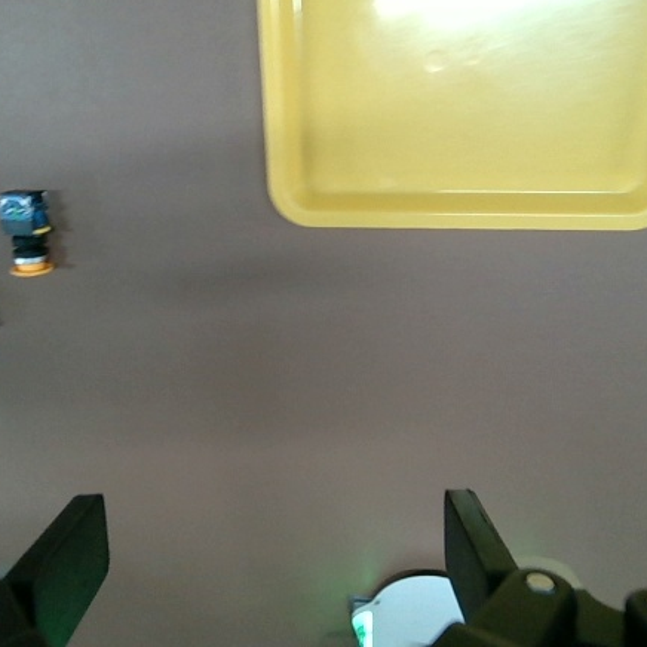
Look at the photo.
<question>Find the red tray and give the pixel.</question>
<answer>I can't find the red tray in this picture.</answer>
